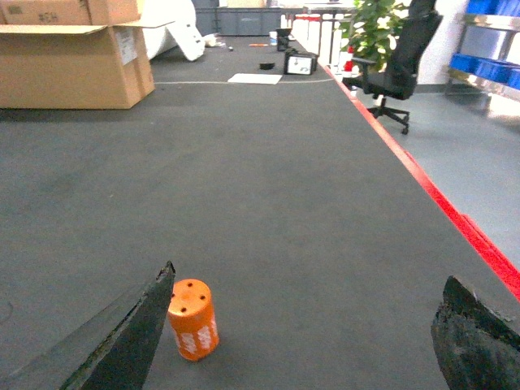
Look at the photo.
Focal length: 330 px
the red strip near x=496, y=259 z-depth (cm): 49
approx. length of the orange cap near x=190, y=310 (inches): 3
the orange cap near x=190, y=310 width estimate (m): 0.04
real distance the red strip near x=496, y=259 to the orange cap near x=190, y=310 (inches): 18
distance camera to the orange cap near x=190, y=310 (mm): 308
